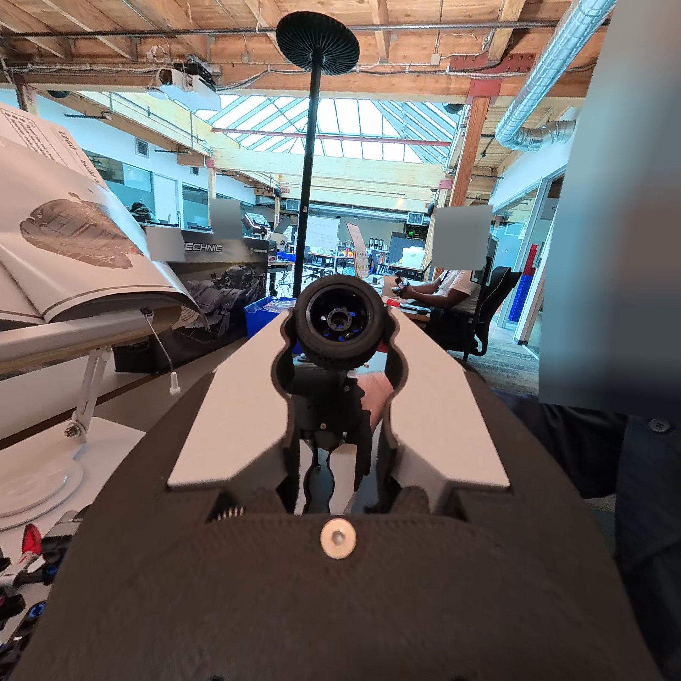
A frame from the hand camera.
how far is it the black rubber-tyred wheel at (337, 352) to the open instruction booklet at (73, 250)
Measure in cm. A rough figure will do.
Answer:
28 centimetres
Estimate the distance between the camera and the black rubber-tyred wheel at (337, 352). Measure in cm. A rough figure will do.
Answer:
12 centimetres
The spot at (455, 117) is how far from the camera in cm? A rough figure will do.
Answer:
437 centimetres
How much distance separates the camera from the open instruction booklet at (73, 250) in cm? A rough figure will do.
Answer:
25 centimetres
is the spot at (387, 302) nearer to camera compared to the spot at (268, 14)
Answer:
Yes
How far is the spot at (639, 613) from where the picture was taken in cm? A rough figure will do.
Answer:
24 centimetres
Distance from the spot at (268, 14) to the spot at (639, 613) in cm? A rough figure will do.
Answer:
482 centimetres
